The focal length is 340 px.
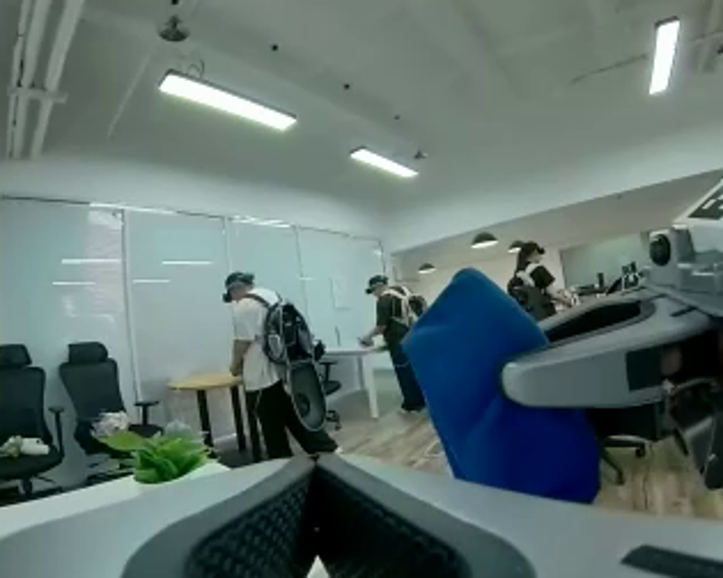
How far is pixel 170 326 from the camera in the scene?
111.91 inches

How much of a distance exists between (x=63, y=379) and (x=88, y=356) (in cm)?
28.7

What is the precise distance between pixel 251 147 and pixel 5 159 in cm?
262.0

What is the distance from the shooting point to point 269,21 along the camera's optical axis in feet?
8.383

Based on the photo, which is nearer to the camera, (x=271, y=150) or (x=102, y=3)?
(x=102, y=3)

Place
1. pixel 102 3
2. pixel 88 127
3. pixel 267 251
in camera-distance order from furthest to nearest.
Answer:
pixel 267 251 > pixel 88 127 > pixel 102 3

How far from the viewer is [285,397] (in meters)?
2.198

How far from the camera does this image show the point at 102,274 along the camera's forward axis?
2413 mm

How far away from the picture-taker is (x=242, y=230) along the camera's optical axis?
364.8 centimetres

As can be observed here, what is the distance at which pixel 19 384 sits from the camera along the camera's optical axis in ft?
5.403

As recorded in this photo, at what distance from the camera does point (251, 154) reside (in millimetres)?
3856

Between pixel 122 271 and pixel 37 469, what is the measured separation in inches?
68.49

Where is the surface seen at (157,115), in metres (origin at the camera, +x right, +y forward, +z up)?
(-2.017, 2.912, 1.794)

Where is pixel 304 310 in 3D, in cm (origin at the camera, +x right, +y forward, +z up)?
(-70.3, 421.2, -27.0)

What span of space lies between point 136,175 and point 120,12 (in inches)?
57.08

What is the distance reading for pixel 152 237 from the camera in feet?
9.255

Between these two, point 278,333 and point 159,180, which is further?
point 159,180

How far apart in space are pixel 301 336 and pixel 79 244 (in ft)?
6.706

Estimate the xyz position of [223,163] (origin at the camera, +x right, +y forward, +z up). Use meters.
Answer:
(-1.509, 3.539, 1.421)

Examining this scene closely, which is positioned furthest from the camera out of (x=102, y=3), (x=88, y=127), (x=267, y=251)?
(x=267, y=251)

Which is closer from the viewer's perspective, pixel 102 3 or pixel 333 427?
pixel 102 3

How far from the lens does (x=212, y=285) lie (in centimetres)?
325.1

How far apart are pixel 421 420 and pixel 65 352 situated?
3.301m
